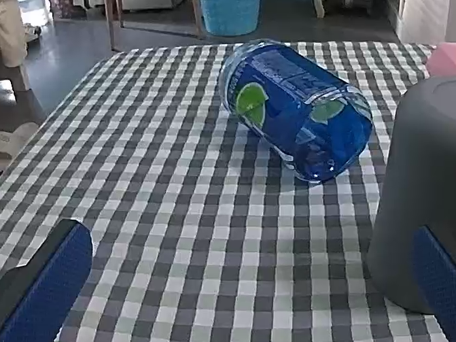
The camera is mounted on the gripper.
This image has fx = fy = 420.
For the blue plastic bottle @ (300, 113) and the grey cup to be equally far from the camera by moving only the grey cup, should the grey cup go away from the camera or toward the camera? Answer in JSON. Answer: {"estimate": "away from the camera"}
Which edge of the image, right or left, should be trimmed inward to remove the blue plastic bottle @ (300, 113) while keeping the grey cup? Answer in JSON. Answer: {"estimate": "left"}
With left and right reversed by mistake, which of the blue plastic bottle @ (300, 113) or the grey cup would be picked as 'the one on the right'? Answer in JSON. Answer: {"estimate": "the blue plastic bottle"}
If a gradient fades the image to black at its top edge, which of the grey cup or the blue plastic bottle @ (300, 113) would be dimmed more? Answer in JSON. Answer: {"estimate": "the blue plastic bottle"}
